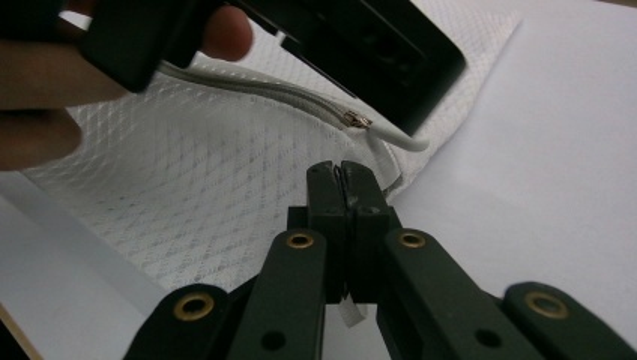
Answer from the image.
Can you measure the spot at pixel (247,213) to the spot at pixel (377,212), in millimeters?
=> Approximately 86 mm
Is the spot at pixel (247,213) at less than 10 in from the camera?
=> Yes
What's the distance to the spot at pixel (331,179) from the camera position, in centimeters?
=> Approximately 9.4 cm
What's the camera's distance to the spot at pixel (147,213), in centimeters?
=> Approximately 16.1 cm
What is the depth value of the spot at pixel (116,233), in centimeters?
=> Approximately 15.5 cm
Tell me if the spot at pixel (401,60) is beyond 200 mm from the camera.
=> No
